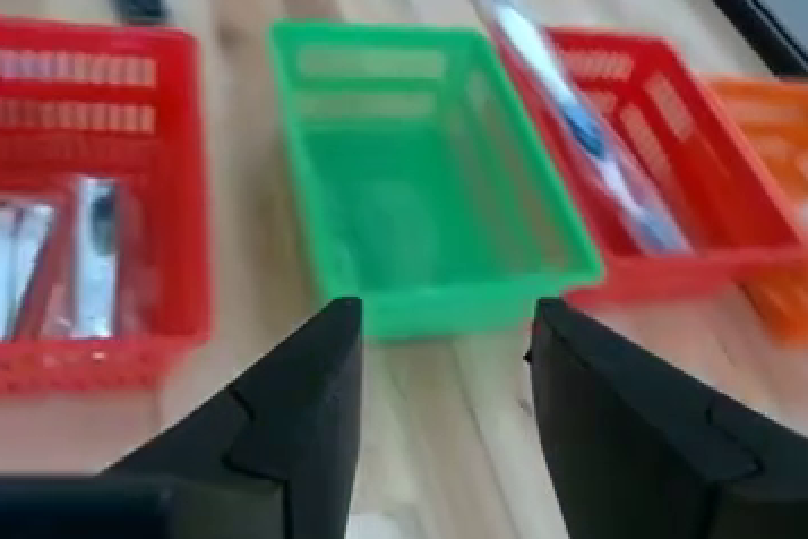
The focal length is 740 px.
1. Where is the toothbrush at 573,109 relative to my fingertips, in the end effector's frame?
The gripper should go 3.4 in to the right, 1.2 in down and 10.5 in forward.
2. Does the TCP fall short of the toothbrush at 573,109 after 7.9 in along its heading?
Yes
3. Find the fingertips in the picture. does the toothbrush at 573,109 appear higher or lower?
In the picture, the toothbrush at 573,109 appears higher than the fingertips.
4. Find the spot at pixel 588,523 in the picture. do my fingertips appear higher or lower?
In the picture, the fingertips appear higher than the spot at pixel 588,523.
